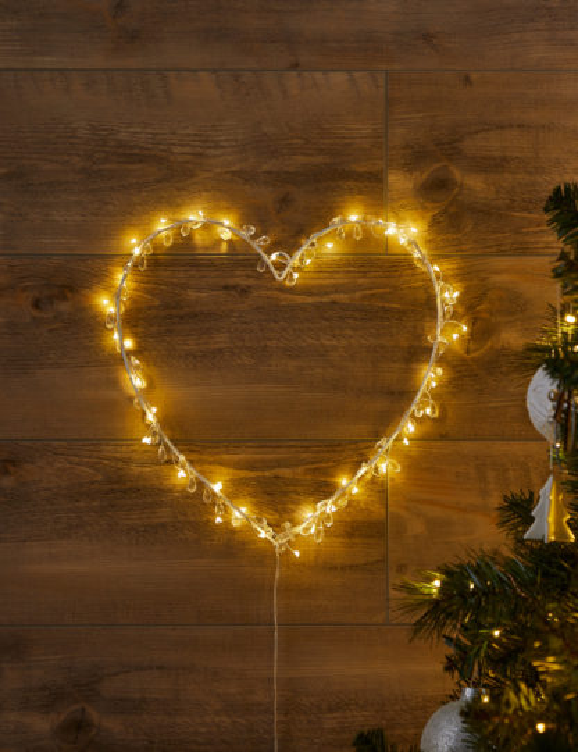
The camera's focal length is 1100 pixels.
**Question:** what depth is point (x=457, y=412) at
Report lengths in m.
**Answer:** 1.33

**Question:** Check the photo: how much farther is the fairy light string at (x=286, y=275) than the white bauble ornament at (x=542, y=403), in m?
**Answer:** 0.36

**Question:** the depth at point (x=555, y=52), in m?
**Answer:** 1.34

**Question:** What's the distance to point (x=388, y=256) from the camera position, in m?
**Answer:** 1.34

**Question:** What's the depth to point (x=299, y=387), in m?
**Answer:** 1.34

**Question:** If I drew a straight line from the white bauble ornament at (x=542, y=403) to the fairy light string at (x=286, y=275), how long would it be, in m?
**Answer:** 0.45

